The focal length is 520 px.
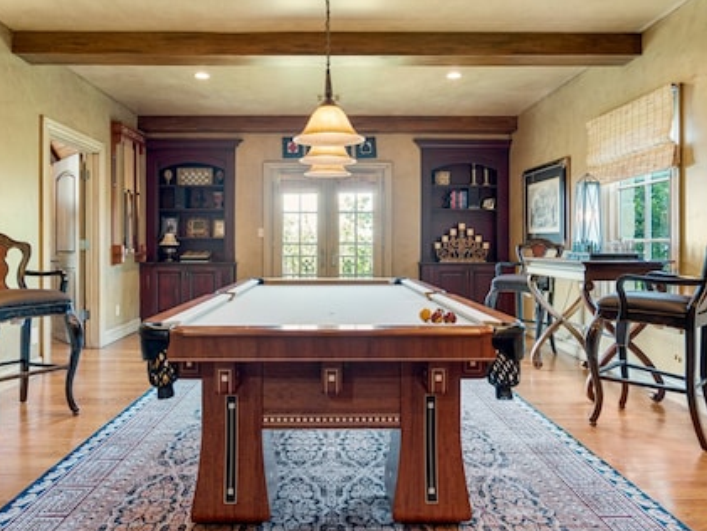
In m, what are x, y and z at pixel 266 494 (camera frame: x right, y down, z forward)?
(-0.33, 0.85, 1.96)

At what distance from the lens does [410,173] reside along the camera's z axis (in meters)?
6.74

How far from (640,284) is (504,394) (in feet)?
8.67

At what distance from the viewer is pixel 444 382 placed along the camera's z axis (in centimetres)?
188

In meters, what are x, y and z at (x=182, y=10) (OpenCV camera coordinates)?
(-1.16, -1.72, 3.39)

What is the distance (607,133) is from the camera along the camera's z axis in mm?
4343

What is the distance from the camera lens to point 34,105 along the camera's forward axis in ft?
13.1

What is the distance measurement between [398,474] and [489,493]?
534 millimetres

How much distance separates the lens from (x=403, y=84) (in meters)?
5.18

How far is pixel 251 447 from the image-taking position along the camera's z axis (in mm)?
1927

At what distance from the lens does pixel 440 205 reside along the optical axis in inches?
271

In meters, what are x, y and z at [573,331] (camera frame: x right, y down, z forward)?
(1.76, 0.53, 4.28)

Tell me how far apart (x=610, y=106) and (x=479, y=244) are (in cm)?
277

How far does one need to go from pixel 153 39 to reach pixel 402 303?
2.72 metres

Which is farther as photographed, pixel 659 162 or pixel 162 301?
pixel 162 301

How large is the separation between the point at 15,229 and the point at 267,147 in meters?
3.39

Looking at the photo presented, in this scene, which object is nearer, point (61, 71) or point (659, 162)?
point (659, 162)

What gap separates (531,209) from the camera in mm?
6105

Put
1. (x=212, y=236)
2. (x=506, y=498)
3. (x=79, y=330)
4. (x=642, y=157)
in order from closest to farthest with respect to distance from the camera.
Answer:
(x=506, y=498) → (x=79, y=330) → (x=642, y=157) → (x=212, y=236)

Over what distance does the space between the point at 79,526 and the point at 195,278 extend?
4.66 m

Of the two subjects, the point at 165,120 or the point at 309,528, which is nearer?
the point at 309,528

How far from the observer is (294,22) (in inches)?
142

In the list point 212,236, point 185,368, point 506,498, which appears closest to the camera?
point 185,368
